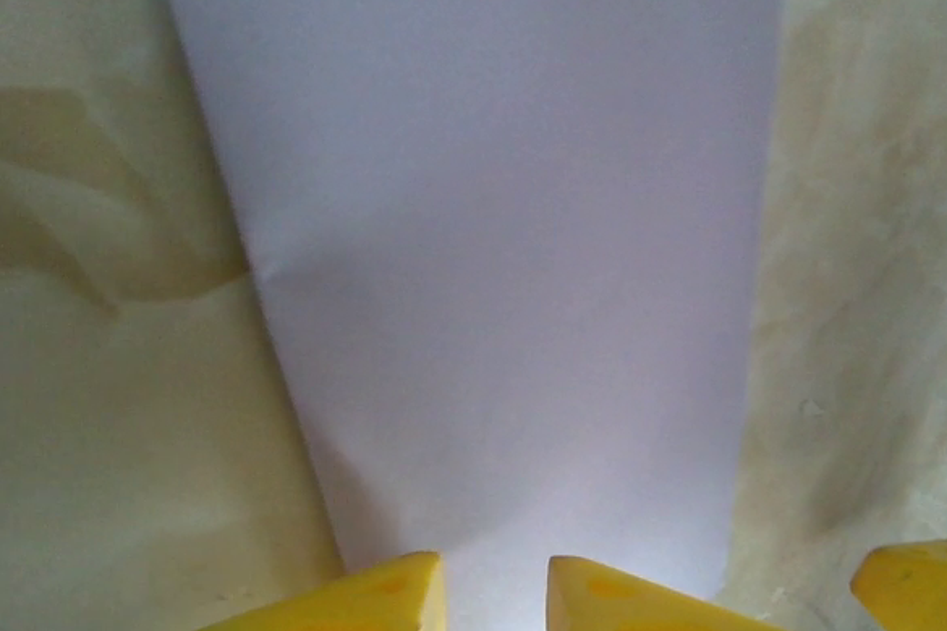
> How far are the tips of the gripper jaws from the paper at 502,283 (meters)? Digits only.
0.044
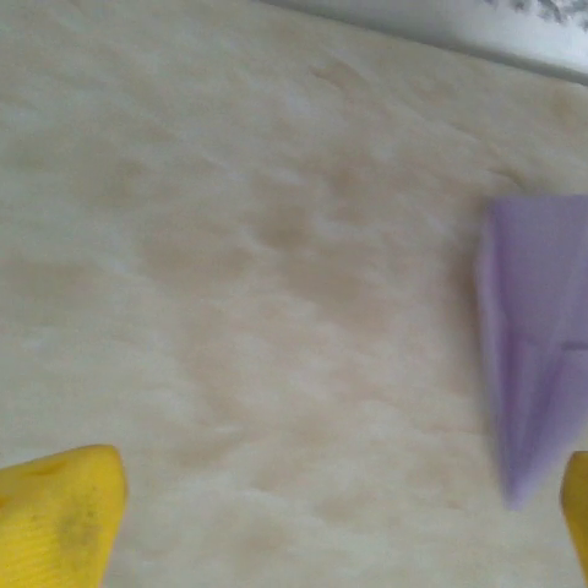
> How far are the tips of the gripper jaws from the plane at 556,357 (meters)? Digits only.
0.263
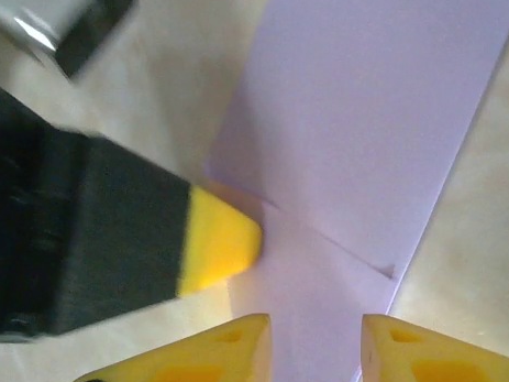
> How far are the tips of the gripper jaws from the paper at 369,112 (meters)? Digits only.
0.080
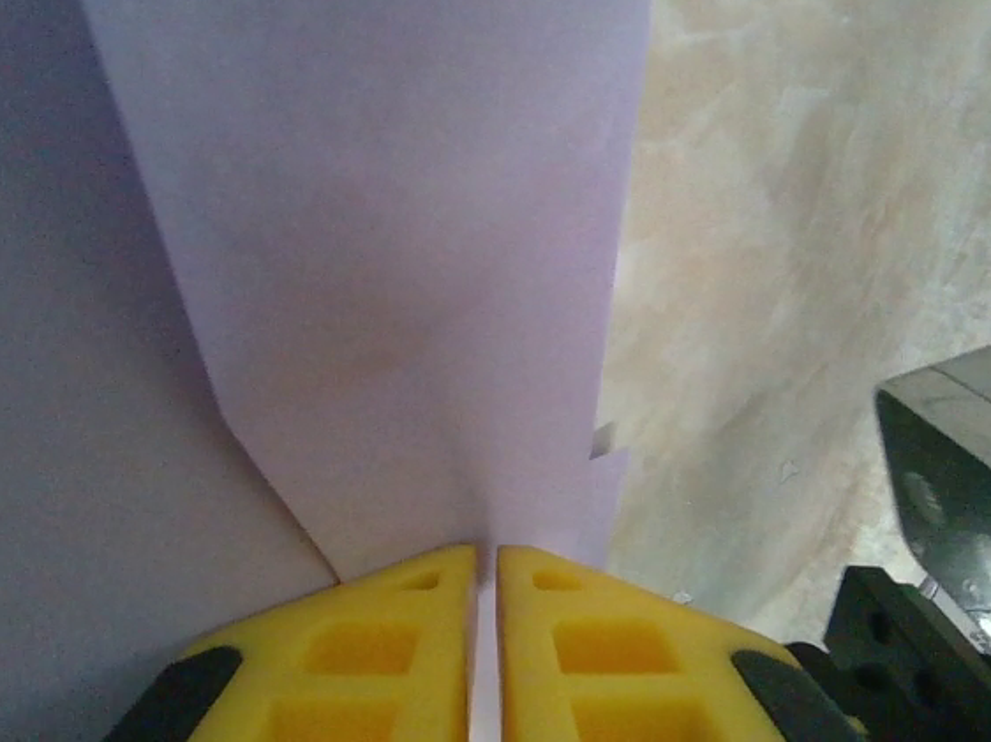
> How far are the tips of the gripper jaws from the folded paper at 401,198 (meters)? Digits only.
0.054
